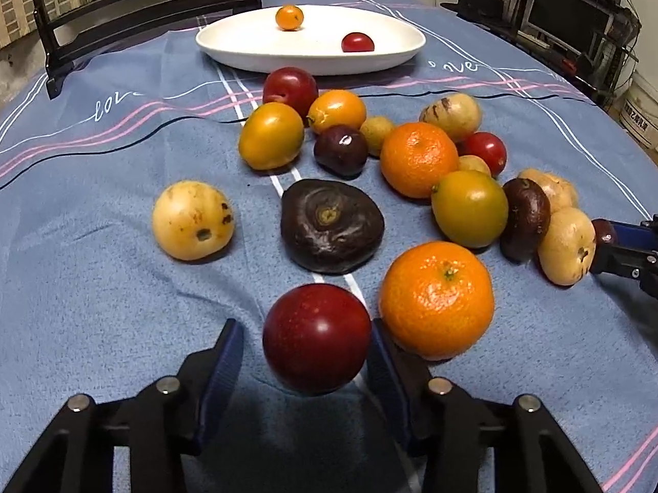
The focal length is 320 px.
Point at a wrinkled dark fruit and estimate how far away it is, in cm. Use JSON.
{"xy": [330, 225], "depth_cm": 13.3}
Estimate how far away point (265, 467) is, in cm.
8.9
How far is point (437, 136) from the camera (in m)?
0.155
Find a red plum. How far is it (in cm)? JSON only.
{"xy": [316, 338], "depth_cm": 9.1}
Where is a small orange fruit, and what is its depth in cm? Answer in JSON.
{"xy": [289, 18], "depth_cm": 33.2}
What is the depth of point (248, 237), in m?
0.154
